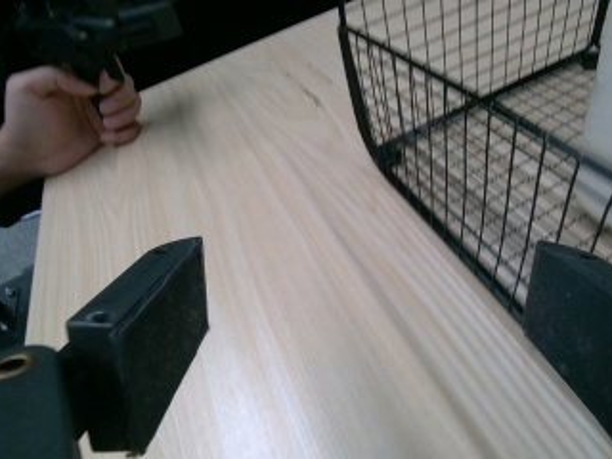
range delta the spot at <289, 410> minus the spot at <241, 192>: -12.3 centimetres
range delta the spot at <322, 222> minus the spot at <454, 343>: 7.8 centimetres
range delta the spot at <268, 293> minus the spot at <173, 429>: 4.0 centimetres
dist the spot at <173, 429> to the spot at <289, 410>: 6.0 centimetres
